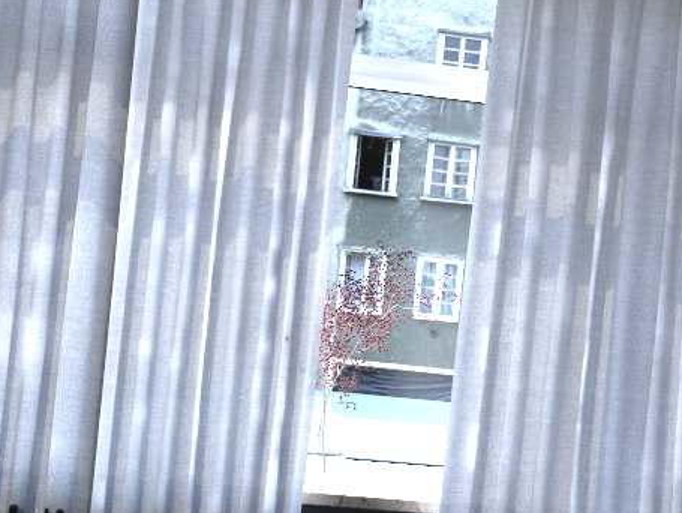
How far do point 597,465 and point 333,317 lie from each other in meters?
0.98

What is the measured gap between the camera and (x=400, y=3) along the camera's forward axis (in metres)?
4.47

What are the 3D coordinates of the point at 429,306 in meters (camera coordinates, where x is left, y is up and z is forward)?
(-0.28, -0.16, 4.22)

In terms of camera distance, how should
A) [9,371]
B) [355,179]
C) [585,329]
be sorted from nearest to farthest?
[9,371]
[585,329]
[355,179]

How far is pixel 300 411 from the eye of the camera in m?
4.01

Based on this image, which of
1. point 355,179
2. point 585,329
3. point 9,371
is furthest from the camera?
point 355,179

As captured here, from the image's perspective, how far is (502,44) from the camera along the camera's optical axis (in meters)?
4.14

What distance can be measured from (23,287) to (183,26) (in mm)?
904

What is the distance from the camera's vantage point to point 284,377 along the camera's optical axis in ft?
13.3

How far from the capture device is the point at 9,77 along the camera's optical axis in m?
3.86

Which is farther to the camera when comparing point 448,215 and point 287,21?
point 448,215

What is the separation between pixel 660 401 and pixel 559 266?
20.9 inches

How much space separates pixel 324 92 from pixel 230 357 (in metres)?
0.85

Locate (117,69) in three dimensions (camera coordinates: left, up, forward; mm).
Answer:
(662, 552, 3930)

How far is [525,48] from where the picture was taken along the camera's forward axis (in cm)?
411

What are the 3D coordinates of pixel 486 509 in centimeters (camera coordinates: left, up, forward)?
(-45, -78, 410)

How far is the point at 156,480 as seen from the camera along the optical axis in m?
3.94

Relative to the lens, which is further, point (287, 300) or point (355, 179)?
point (355, 179)

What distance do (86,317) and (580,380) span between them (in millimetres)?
1533

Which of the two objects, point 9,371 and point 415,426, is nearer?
point 9,371

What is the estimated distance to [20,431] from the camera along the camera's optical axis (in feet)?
12.9

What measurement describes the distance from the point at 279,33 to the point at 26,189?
880 millimetres

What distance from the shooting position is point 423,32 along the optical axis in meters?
4.49
